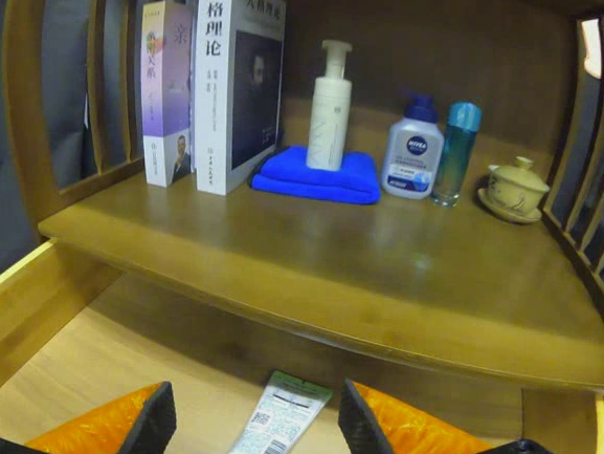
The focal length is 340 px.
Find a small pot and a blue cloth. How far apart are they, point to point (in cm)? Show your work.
Small pot: at (516, 190), depth ≈ 31.0 cm
Blue cloth: at (349, 185), depth ≈ 33.7 cm
Difference across the image ≈ 20.1 cm
Depth difference = 33.7 - 31.0 = 2.7 cm
Distance = √(difference across the image² + depth difference²) = √(20.1² + 2.7²) = 20.3 cm
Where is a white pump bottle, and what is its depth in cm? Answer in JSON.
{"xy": [330, 103], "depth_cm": 34.2}
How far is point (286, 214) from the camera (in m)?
0.317
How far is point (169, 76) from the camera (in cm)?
29.1
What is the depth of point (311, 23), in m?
0.370
